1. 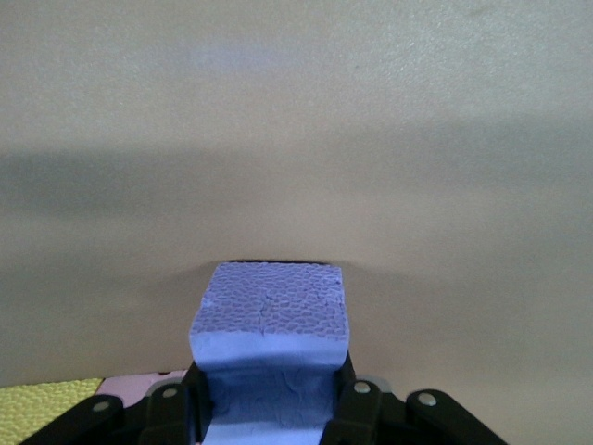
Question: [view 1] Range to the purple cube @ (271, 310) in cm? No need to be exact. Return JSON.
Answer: {"result_cm": 13}

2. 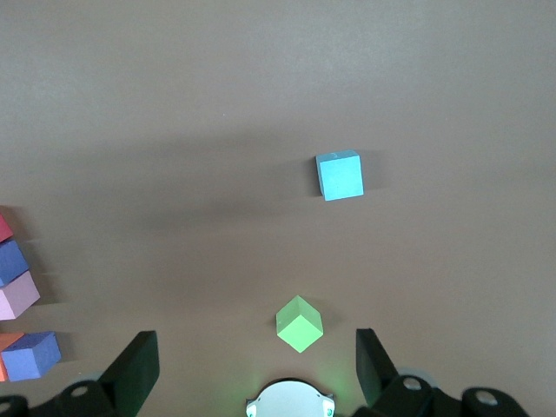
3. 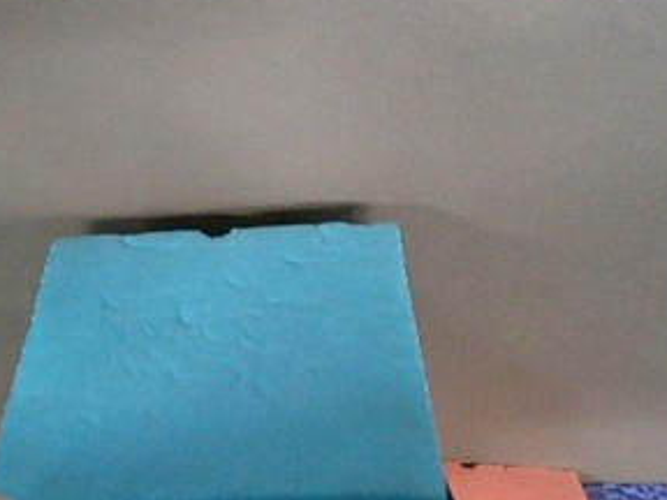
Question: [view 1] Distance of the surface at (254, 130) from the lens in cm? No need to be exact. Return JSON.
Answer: {"result_cm": 16}

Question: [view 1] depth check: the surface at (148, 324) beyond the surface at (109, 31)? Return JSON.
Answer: {"result": true}

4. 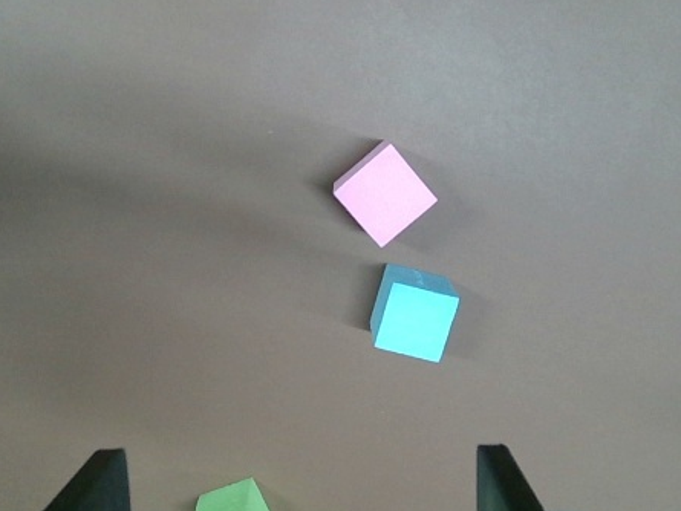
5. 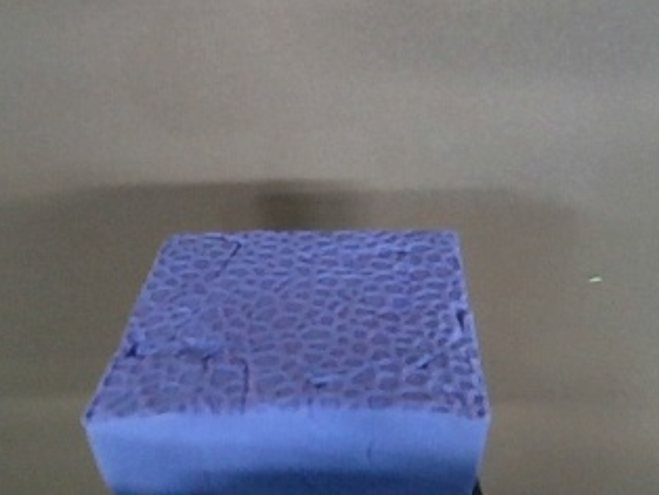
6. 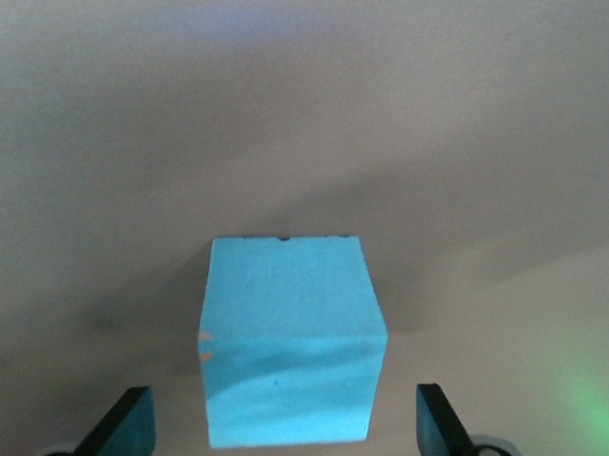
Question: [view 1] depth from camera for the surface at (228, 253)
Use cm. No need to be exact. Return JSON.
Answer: {"result_cm": 18}

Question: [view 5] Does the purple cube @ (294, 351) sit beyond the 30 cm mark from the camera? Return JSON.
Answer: {"result": false}

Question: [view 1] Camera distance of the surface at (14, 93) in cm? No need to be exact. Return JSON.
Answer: {"result_cm": 16}

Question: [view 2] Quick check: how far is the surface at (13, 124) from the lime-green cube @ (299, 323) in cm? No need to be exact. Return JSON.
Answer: {"result_cm": 57}

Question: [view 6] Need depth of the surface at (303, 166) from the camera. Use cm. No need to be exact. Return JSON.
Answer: {"result_cm": 17}

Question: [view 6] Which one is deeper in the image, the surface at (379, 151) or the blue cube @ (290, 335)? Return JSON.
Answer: {"result": "surface at (379, 151)"}

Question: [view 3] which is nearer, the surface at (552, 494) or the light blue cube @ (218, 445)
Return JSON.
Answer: {"result": "light blue cube @ (218, 445)"}

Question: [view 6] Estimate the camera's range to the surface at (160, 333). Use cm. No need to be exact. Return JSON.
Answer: {"result_cm": 21}

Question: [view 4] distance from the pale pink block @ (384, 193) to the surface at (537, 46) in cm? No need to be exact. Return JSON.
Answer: {"result_cm": 19}

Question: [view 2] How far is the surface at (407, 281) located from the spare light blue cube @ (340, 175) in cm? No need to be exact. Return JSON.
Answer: {"result_cm": 27}

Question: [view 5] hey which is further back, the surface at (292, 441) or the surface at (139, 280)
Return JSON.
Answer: {"result": "surface at (139, 280)"}

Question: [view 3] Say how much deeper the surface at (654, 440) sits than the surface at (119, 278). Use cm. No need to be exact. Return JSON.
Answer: {"result_cm": 7}

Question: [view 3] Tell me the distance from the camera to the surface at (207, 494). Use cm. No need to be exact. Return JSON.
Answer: {"result_cm": 12}

